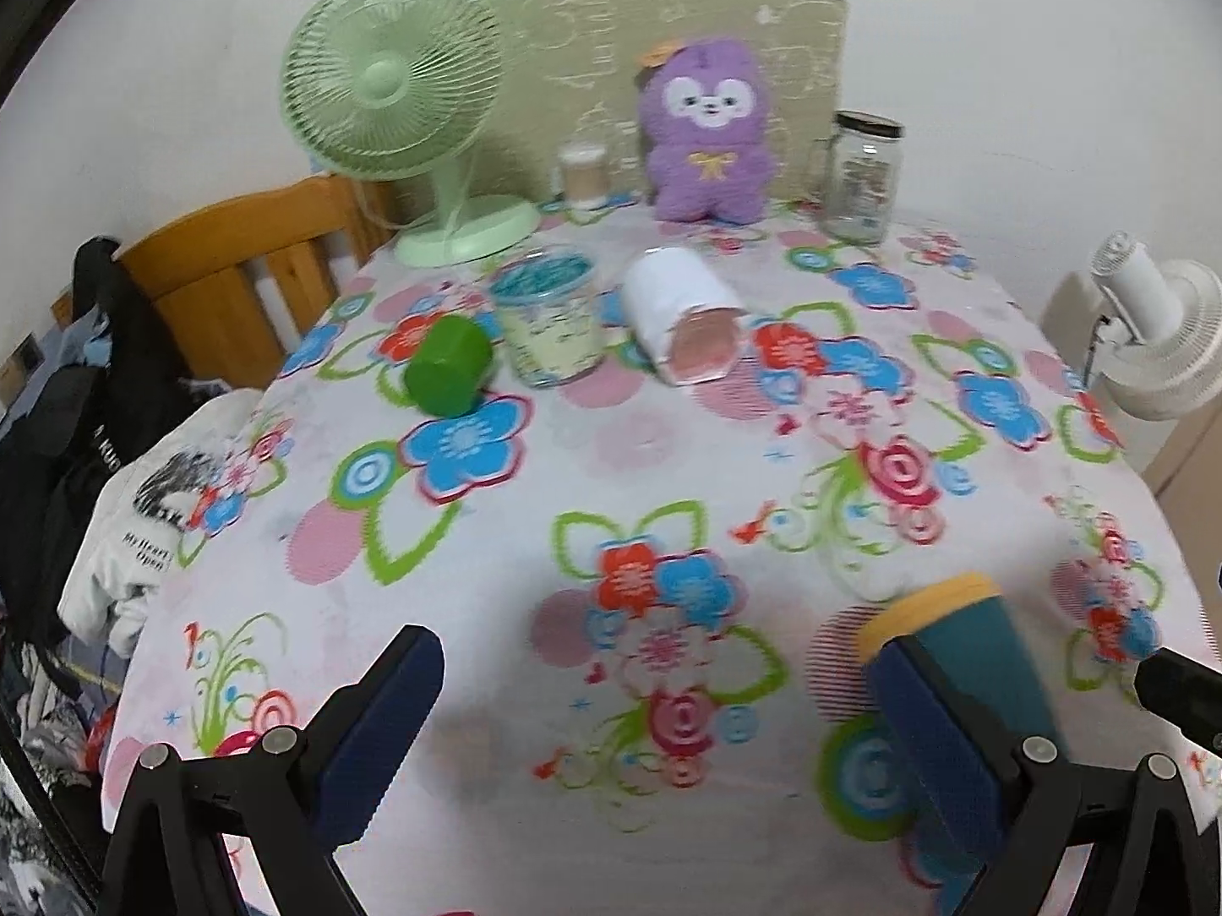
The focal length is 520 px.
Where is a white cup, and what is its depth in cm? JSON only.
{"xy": [682, 315], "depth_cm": 28.8}
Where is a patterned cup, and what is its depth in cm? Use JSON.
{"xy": [548, 323], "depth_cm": 29.4}
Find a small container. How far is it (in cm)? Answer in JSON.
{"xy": [584, 174], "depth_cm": 52.7}
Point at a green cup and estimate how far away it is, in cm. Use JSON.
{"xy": [446, 366], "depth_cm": 28.8}
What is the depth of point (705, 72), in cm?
42.9
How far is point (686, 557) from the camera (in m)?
0.250
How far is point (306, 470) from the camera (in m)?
0.294
